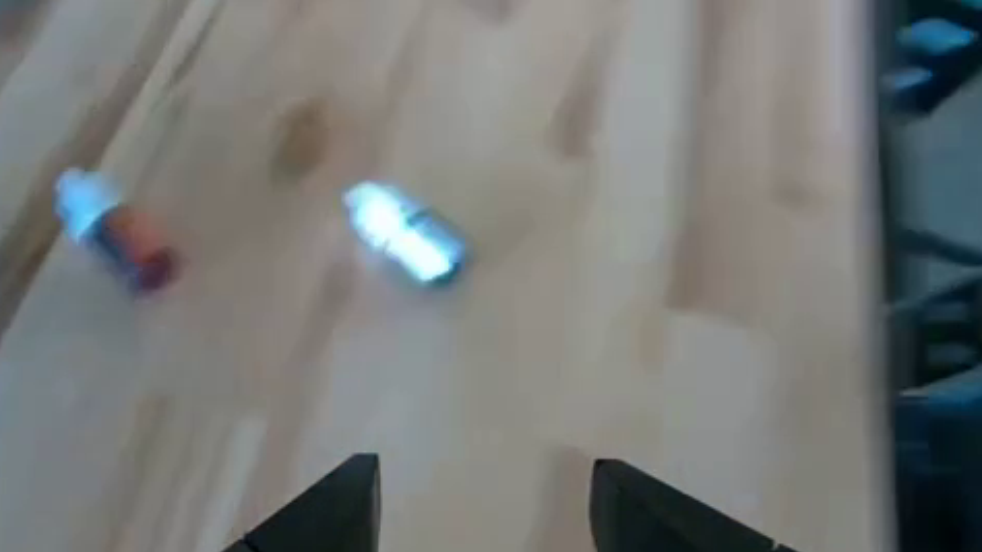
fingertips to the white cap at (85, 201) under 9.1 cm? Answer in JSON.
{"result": false}

